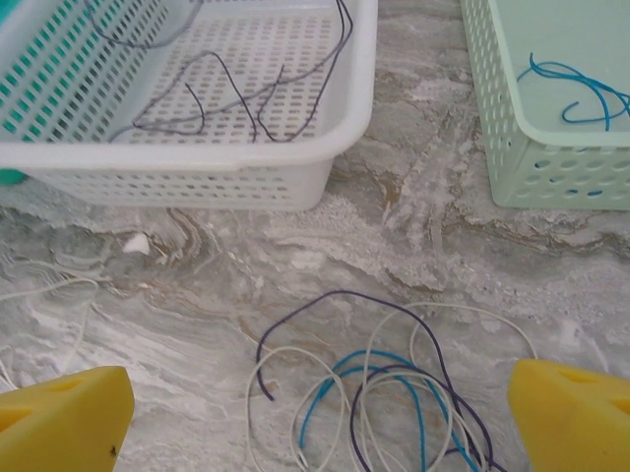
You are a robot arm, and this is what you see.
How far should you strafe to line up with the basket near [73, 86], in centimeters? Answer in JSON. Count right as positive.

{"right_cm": -19.9}

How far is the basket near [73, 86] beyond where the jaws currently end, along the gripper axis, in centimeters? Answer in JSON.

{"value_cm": 26.6}

